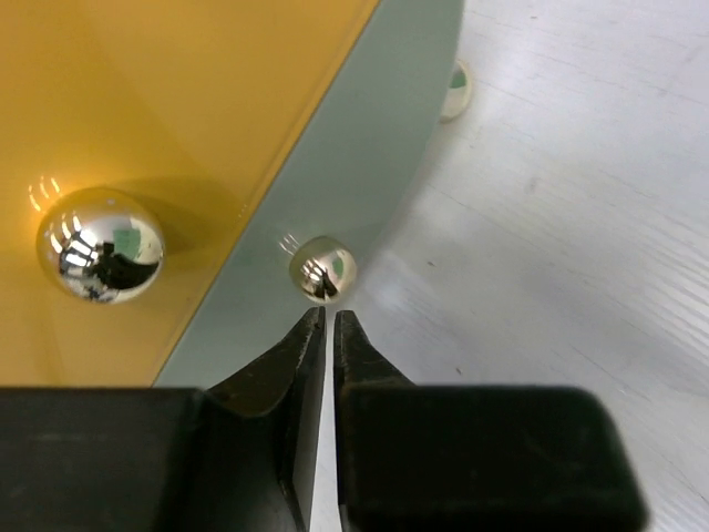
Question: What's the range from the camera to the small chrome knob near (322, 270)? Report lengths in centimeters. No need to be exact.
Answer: Close to 14 centimetres.

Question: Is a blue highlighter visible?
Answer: no

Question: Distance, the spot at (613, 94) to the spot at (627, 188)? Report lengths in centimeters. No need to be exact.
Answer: About 4 centimetres.

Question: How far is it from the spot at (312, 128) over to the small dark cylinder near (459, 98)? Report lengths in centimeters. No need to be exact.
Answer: I don't see the small dark cylinder anywhere in the frame.

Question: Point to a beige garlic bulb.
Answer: No beige garlic bulb in view, so I can't say.

